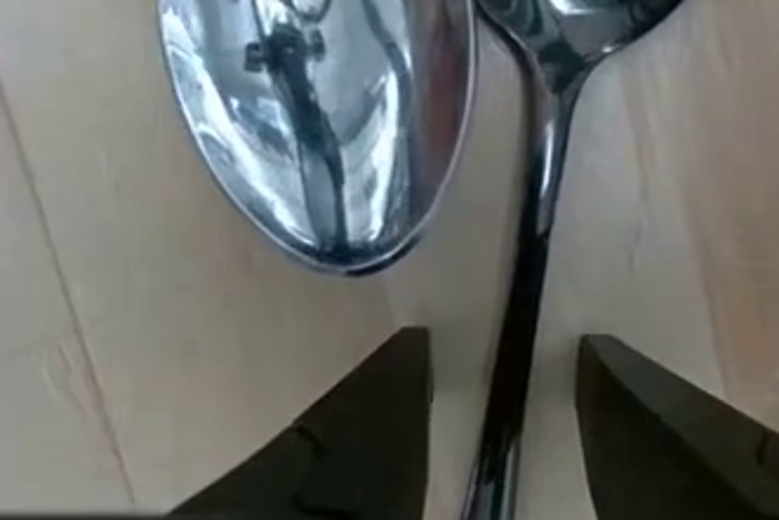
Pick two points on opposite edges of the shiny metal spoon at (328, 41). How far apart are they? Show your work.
Real size ≈ 3.6 cm
Endpoints: (163, 41), (471, 41)
Size in the image = 471 - 163 = 308 px
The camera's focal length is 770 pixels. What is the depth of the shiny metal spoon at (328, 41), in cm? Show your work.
Depth = focal length × real size / size in the image = 770 × 3.6 / 308 = 9.0 cm
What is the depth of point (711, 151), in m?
0.107
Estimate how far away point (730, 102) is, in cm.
10.6
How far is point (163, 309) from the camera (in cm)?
10.8
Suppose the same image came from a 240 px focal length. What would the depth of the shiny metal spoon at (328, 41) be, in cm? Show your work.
Depth = focal length × real size / size in the image = 240 × 3.6 / 308 = 2.8 cm
